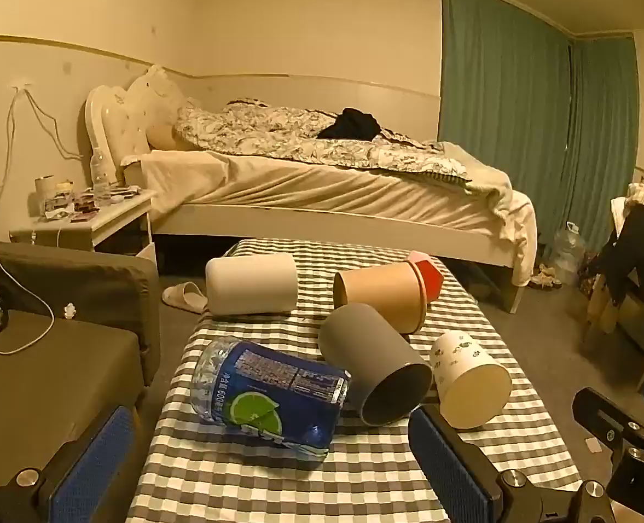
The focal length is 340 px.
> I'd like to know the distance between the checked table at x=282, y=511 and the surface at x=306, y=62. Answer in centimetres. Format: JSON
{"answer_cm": 287.8}
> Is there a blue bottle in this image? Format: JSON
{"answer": true}
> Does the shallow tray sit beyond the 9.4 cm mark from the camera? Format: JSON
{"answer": null}
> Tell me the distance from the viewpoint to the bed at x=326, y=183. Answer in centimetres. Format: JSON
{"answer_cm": 134.3}
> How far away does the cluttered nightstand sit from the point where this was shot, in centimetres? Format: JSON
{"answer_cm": 83.0}
